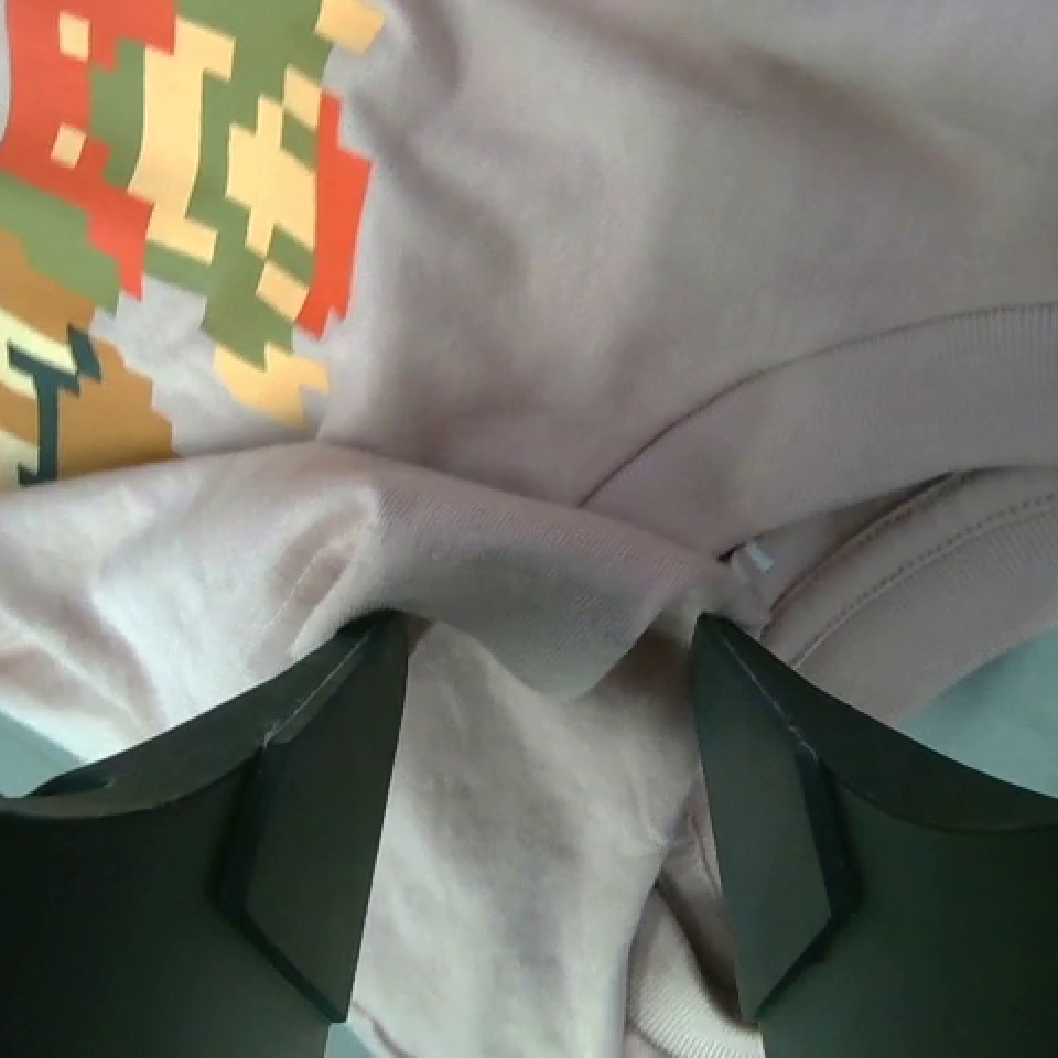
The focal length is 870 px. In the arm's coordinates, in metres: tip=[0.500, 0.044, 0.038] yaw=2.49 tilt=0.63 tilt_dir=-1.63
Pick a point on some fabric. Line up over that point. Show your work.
Fabric: at (289, 318)
Going straight down, the gripper lands at: (544, 632)
Error right in the picture ≈ -0.055 m
Error up in the picture ≈ 0.050 m
Picture right, in the arm's axes = (cos(yaw), sin(yaw)) = (cos(2.49), sin(2.49)) = (-0.795, 0.606)
Picture up, in the arm's axes = (-sin(yaw), cos(yaw)) = (-0.606, -0.795)
Move = error right × picture right + error up × picture up = -0.055 × (-0.795, 0.606) + 0.050 × (-0.606, -0.795) = (0.013, -0.073) m
Target = tip + move = (0.500, 0.044) + (0.013, -0.073) = (0.513, -0.029) m
Length of the move = √(0.013² + (-0.073)²) = 0.074 m
Already lined up (within 0.02 m)? 0.074 ≥ 0.02, so no
